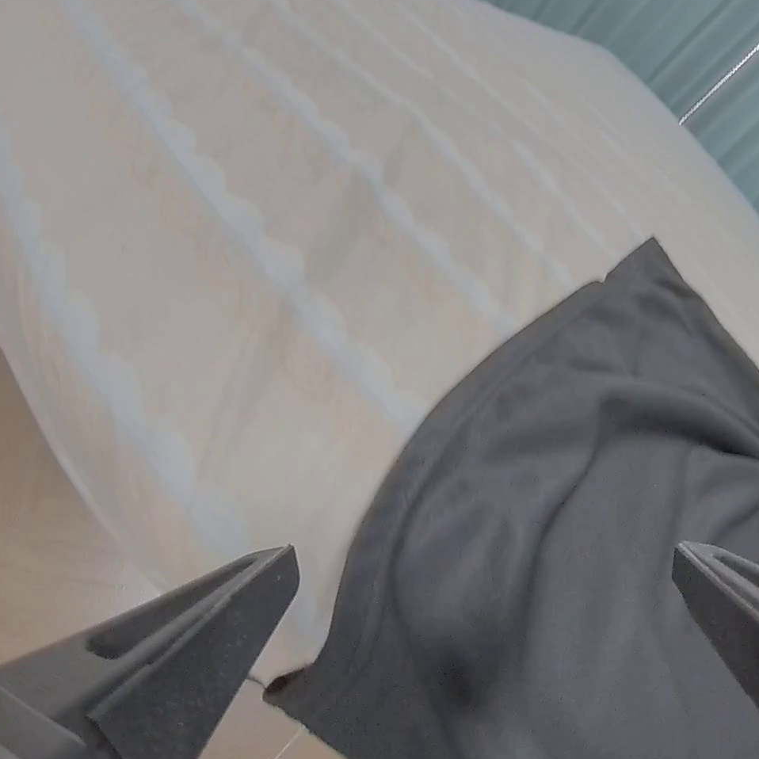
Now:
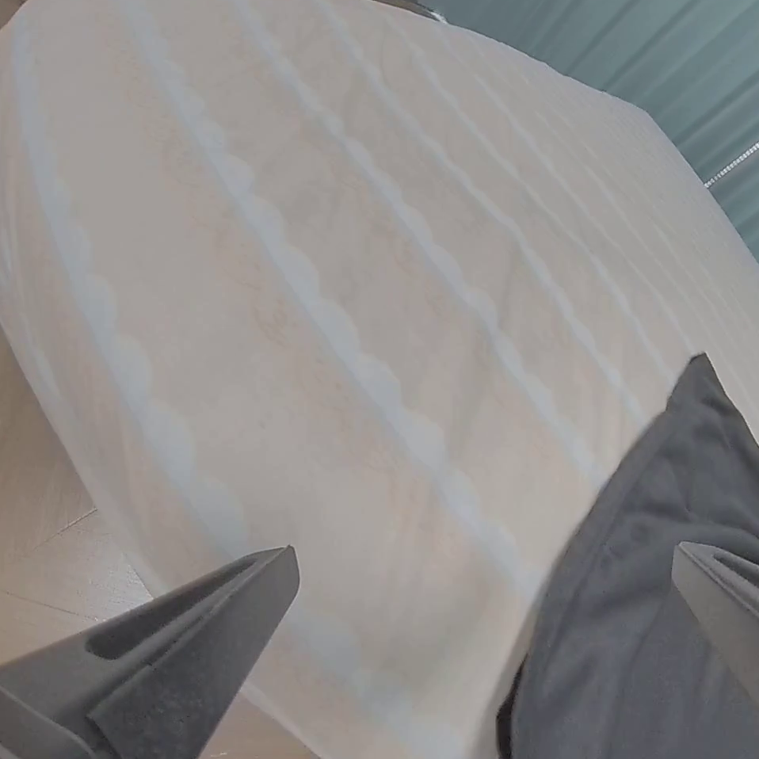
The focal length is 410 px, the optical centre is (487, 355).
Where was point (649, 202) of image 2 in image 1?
[597, 114]
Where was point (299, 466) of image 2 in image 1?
[150, 279]
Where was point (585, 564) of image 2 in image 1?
[480, 402]
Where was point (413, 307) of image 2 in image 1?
[289, 161]
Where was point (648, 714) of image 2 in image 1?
[585, 596]
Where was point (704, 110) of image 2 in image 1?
[671, 46]
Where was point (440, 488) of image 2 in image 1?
[296, 307]
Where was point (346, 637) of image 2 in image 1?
[177, 442]
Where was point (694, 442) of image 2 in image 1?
[640, 313]
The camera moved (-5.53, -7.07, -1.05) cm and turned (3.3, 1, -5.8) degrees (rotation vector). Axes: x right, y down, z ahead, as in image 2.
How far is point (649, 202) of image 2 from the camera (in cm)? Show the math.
Match in image 1: (597, 114)
Lens distortion: too large to triangulate
Estimated depth ≈ 54.9 cm
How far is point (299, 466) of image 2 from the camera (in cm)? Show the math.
Match in image 1: (150, 279)
Lens distortion: too large to triangulate
Estimated depth ≈ 13.1 cm
